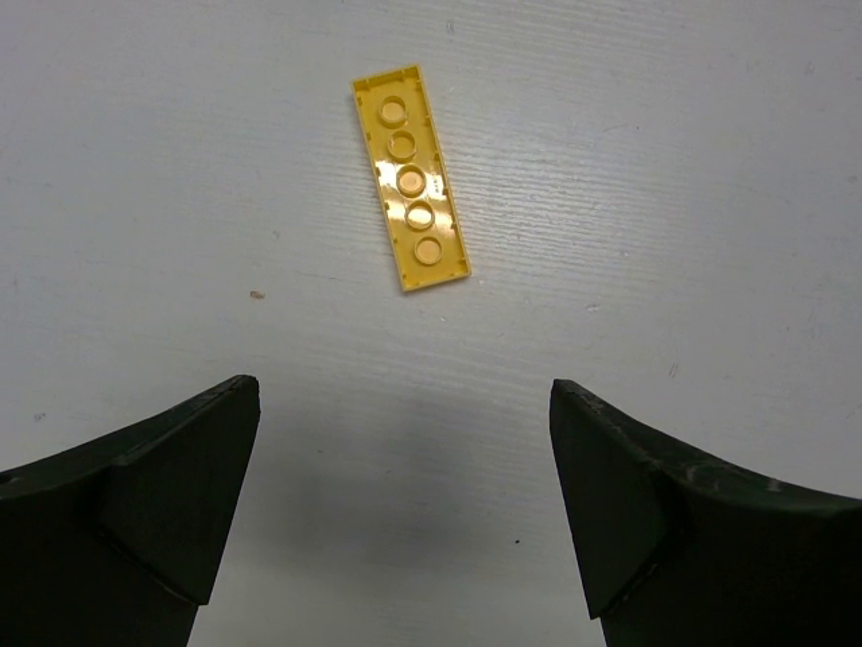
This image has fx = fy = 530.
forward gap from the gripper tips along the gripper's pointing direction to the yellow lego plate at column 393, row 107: 14.4 cm
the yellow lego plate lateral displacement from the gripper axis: left by 0.8 cm
